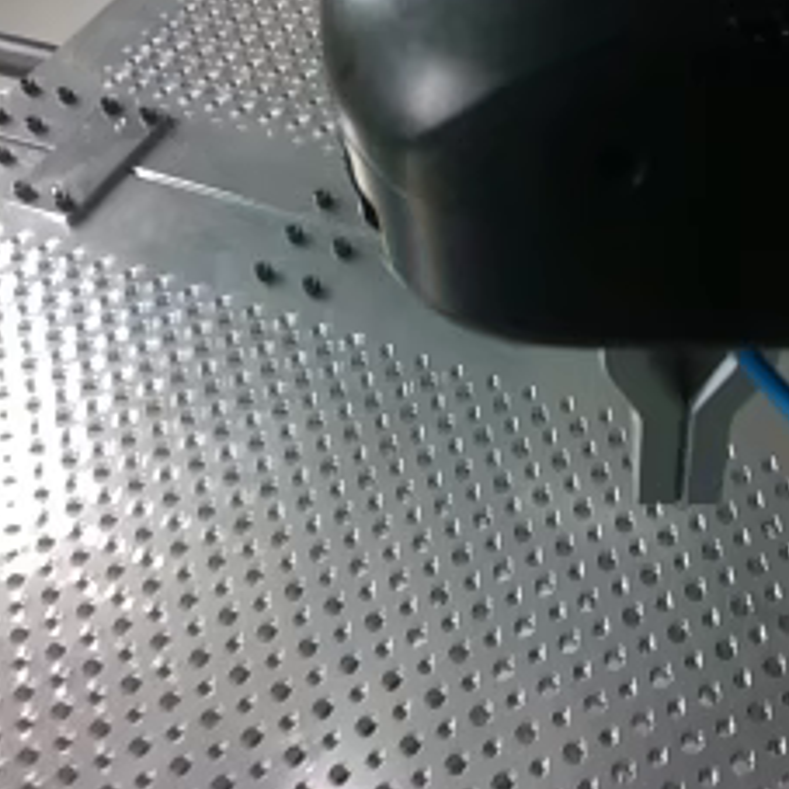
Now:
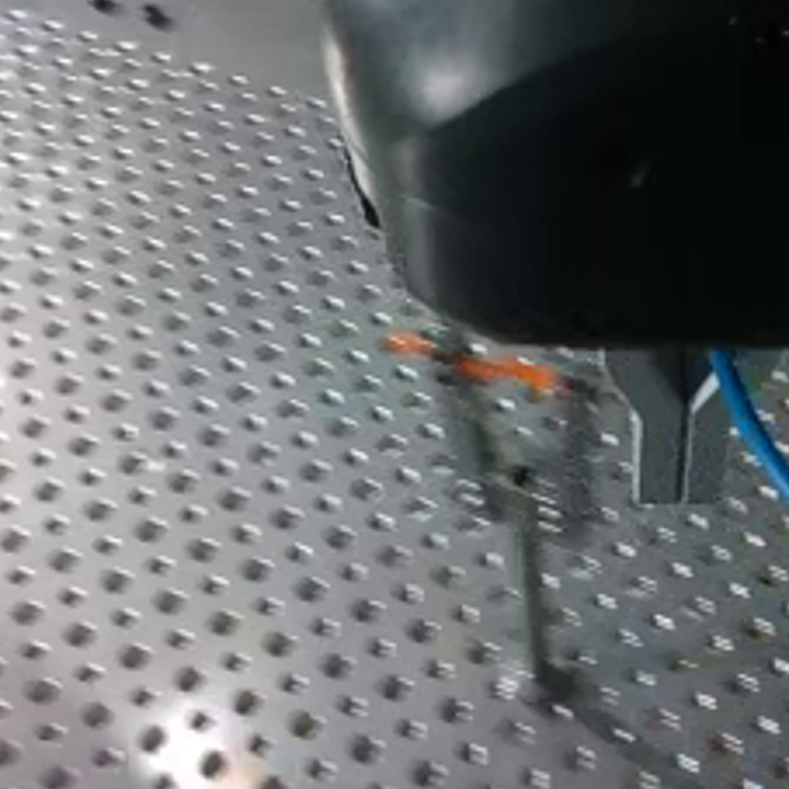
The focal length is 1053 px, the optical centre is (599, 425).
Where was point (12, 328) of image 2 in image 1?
[196, 613]
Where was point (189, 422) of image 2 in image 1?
[351, 709]
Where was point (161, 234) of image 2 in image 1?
[323, 513]
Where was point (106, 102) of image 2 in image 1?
[271, 378]
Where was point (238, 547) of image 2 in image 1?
out of view
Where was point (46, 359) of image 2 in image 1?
[226, 645]
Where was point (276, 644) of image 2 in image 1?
out of view
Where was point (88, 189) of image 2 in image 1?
[258, 467]
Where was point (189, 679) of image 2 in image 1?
out of view
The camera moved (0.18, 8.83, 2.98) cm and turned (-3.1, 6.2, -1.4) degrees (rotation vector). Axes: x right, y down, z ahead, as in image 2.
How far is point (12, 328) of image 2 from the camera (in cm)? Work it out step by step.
Match in image 1: (196, 613)
Lens distortion: small
With the camera's turn undone = (196, 613) rotated by (3.1, -6.2, 1.4) degrees = (59, 551)
Parallax in y = 551 - 328 = 223 px
Pixels from centre = 551 - 425 = 126 px
Depth = (focal length · move down - pixels from centre · move ahead) / parallax = (1053 · 8.83 - 126 · 2.98) / 223 = (9297.99 - 375.48) / 223 = 8922.51 / 223 = 40.0 cm
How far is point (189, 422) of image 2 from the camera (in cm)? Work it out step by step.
Match in image 1: (351, 709)
Lens distortion: small
With the camera's turn undone = (351, 709) rotated by (3.1, -6.2, 1.4) degrees = (225, 649)
Parallax in y = 649 - 422 = 227 px
Pixels from centre = 649 - 425 = 224 px
Depth = (focal length · move down - pixels from centre · move ahead) / parallax = (1053 · 8.83 - 224 · 2.98) / 227 = (9297.99 - 667.52) / 227 = 8630.47 / 227 = 38.0 cm
